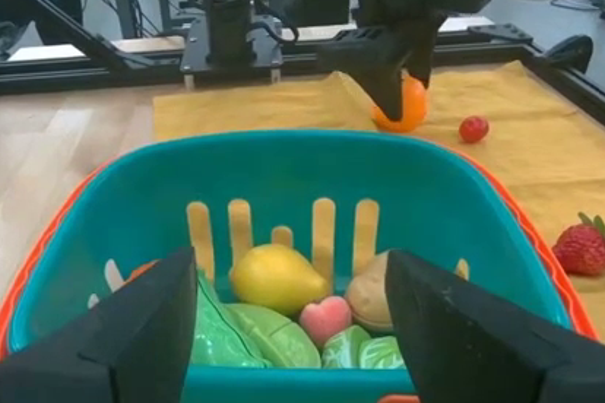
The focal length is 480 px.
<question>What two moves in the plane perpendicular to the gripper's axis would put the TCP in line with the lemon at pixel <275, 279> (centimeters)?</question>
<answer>The alignment correction needed for the lemon at pixel <275, 279> in the end effector's frame is 0.5 centimeters right and 8.2 centimeters down.</answer>
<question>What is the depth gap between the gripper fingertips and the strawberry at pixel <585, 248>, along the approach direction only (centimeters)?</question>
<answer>Looks like 17.8 centimeters.</answer>
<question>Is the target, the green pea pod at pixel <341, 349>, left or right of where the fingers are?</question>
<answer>Right, as far as I can tell.</answer>
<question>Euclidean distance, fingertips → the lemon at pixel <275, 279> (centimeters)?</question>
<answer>It measures 16.6 centimeters.</answer>
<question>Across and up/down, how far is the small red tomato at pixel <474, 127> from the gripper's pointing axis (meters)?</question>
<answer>Go 0.197 meters right and 0.034 meters down.</answer>
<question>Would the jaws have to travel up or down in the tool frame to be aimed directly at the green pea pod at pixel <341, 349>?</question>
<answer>Move down.</answer>
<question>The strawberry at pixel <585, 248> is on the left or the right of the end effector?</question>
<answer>Right for the strawberry at pixel <585, 248>.</answer>
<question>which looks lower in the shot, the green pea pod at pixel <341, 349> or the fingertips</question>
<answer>In the shot, the green pea pod at pixel <341, 349> appears lower than the fingertips.</answer>
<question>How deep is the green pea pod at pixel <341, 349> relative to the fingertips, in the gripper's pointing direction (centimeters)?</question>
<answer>Estimated 9.7 centimeters.</answer>
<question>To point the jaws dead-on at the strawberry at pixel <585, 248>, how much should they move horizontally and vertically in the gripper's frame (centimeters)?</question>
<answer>It's 20.5 centimeters right and 7.9 centimeters down in the gripper's frame.</answer>
